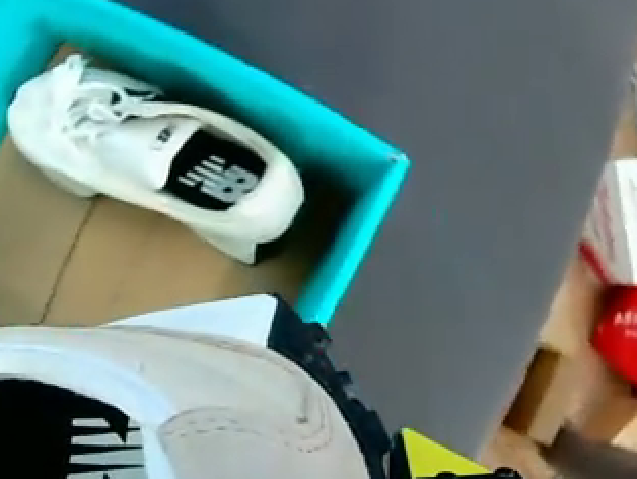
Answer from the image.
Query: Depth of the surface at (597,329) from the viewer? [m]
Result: about 1.18 meters
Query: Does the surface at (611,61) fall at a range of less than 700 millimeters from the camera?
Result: yes
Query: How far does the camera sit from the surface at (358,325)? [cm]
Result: about 38 centimeters
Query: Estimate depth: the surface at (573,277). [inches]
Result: about 47 inches
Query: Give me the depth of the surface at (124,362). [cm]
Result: about 7 centimeters
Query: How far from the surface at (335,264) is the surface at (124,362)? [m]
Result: about 0.21 meters
